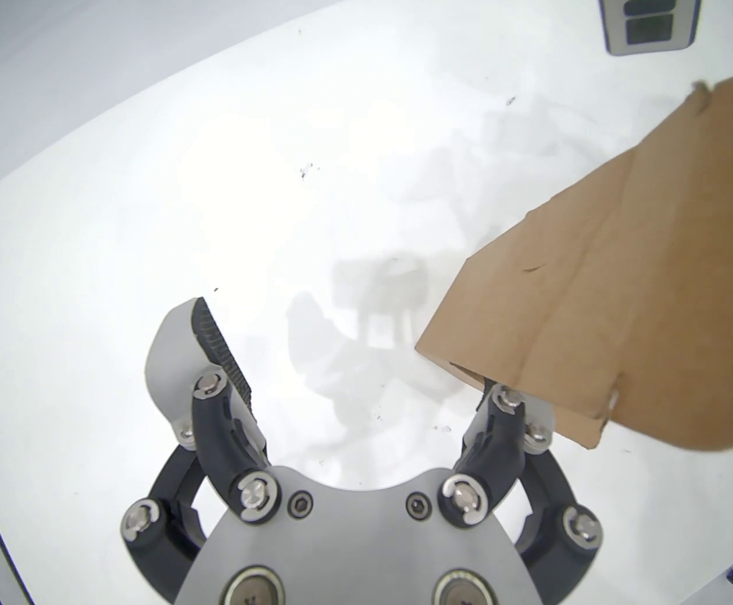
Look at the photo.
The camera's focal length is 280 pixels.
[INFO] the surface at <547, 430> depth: 7.8 cm.
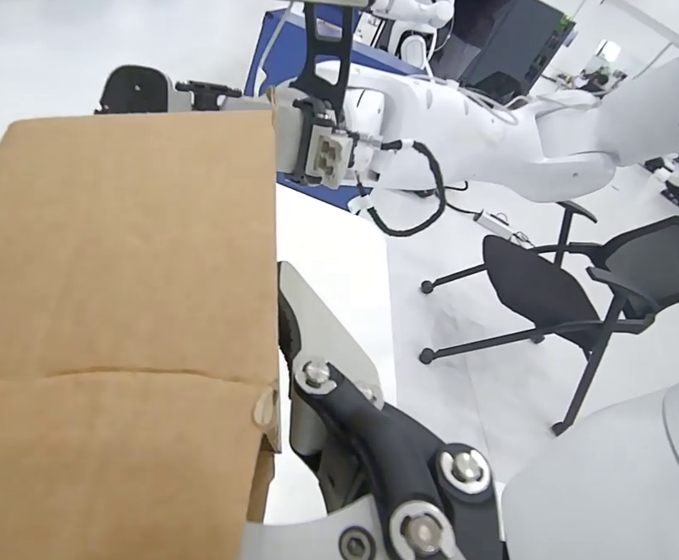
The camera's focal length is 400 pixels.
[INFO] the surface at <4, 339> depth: 6.2 cm.
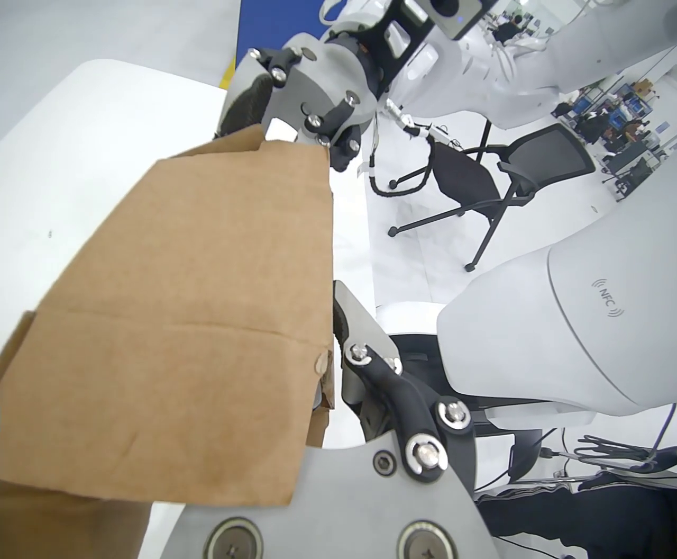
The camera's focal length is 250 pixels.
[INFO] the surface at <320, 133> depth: 15.7 cm.
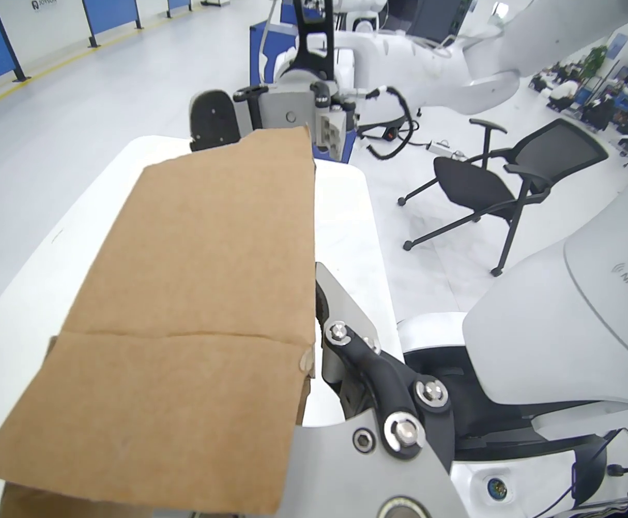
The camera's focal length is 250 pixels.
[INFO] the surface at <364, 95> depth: 27.0 cm.
